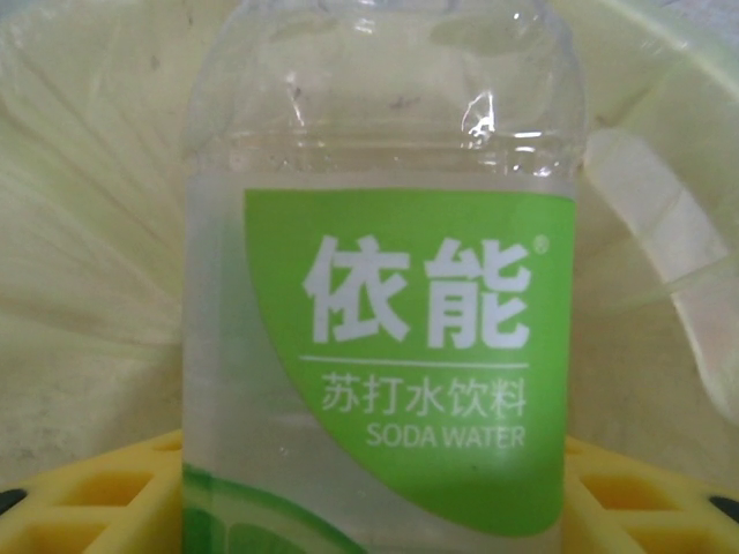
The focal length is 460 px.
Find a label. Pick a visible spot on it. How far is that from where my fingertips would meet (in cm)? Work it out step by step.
Where the fingertips would meet: at (365, 446), depth ≈ 9.4 cm
Label: at (413, 305), depth ≈ 5.2 cm
Ahead = object depth - fingertip depth = 5.2 - 9.4 = -4.2 cm
Right of the fingertips ≈ 0.5 cm
Down from the fingertips ≈ -3.1 cm
Straight-line distance = √(ahead² + right² + down²) = √((-4.2)² + 0.5² + (-3.1)²) = 5.2 cm
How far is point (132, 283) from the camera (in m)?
0.229
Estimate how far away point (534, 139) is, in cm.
5.4
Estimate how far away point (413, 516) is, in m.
0.052
